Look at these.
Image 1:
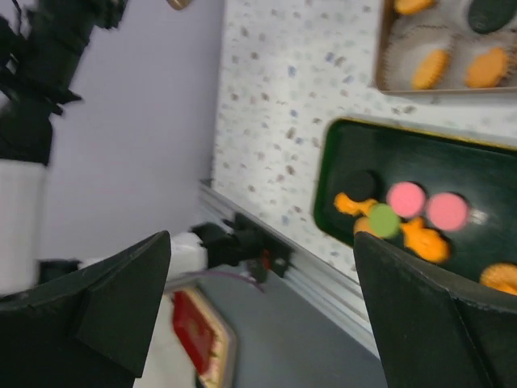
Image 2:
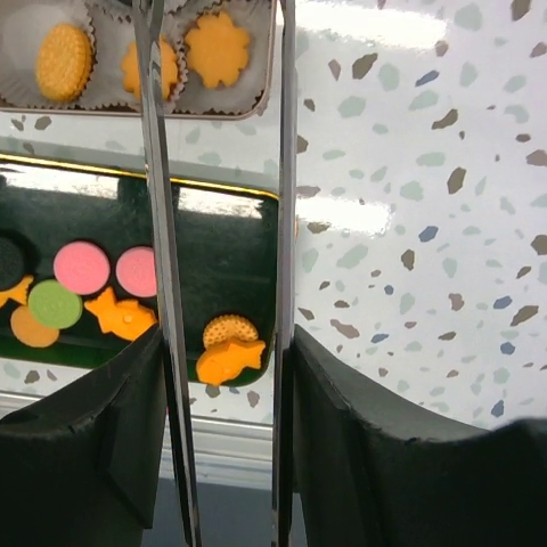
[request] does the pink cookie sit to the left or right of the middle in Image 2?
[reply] left
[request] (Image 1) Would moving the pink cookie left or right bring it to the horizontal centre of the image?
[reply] left
